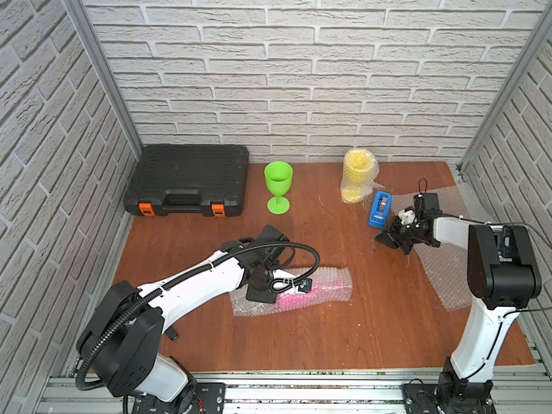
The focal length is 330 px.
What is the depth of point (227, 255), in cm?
57.9
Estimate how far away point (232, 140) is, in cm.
118.6
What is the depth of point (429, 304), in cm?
90.7
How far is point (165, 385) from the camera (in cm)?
59.5
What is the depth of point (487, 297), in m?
0.55
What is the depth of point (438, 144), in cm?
120.2
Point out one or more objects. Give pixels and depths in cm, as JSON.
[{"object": "yellow plastic wine glass", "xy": [358, 163], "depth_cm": 105.3}, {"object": "aluminium mounting rail", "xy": [275, 408], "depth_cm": 75.0}, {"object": "black plastic tool case", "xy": [169, 178], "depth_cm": 109.9}, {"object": "green plastic wine glass", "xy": [278, 175], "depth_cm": 103.3}]
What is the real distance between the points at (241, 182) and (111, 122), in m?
0.44
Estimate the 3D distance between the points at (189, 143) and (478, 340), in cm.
102.2
